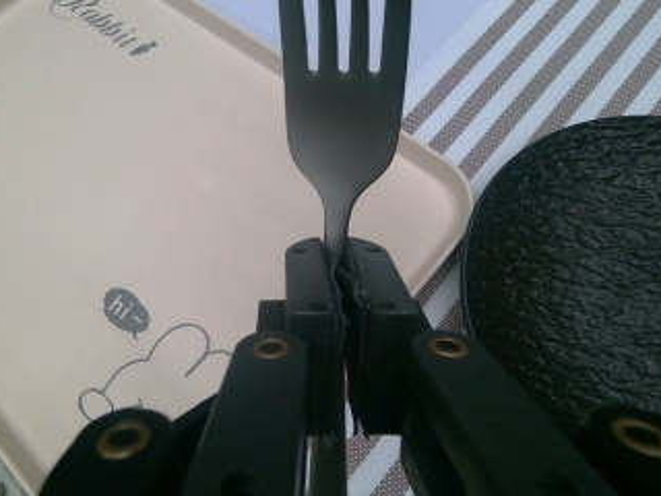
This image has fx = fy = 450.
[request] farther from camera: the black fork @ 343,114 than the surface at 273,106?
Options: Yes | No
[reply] No
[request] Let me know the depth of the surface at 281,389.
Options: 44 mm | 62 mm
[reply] 62 mm
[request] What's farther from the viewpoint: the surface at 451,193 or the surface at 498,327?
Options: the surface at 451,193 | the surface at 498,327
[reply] the surface at 451,193
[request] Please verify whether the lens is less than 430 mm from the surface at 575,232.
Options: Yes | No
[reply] Yes
